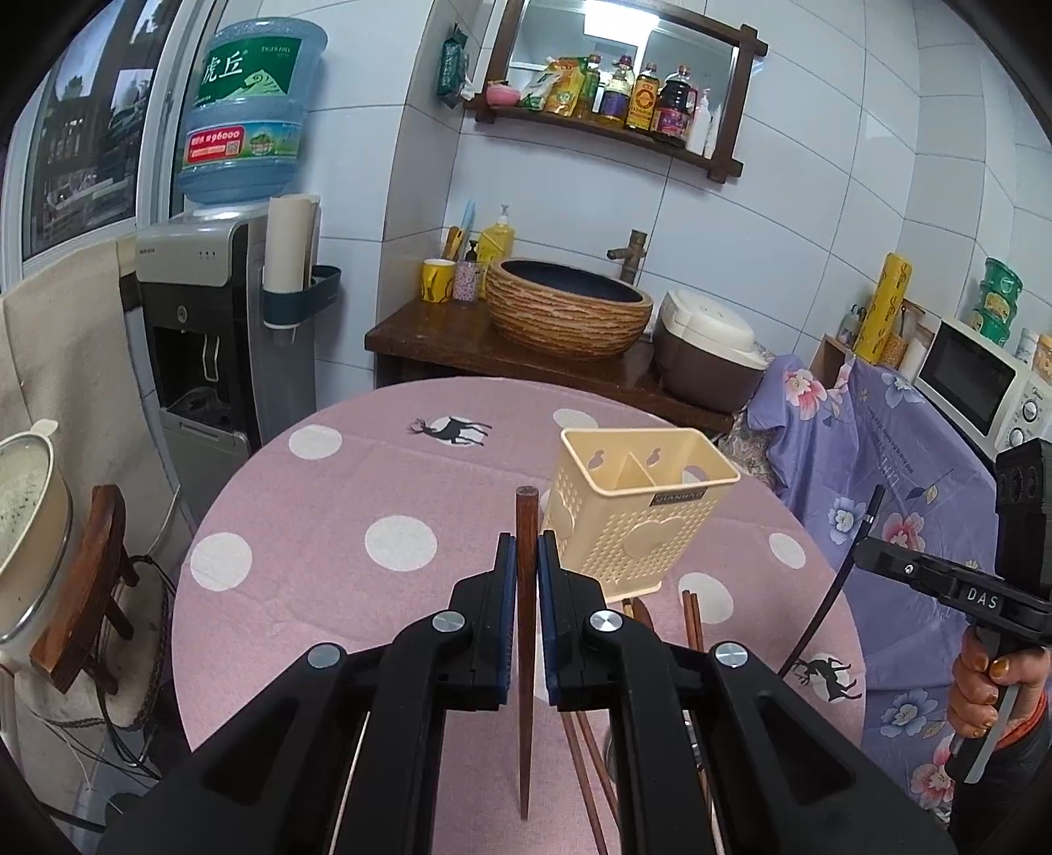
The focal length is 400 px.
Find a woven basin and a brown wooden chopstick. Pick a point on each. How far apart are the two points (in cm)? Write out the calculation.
Woven basin: at (560, 310), depth ≈ 73.3 cm
Brown wooden chopstick: at (567, 719), depth ≈ 25.2 cm
Difference in the image plane ≈ 45.9 cm
Depth difference = 73.3 − 25.2 = 48.1 cm
Total distance = √(difference in the image plane² + depth difference²) = √(45.9² + 48.1²) = 66.5 cm
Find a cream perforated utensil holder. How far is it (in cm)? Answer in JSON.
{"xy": [630, 497], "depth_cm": 25.7}
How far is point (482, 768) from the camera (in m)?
0.211
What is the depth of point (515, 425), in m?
0.581
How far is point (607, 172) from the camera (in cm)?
92.0
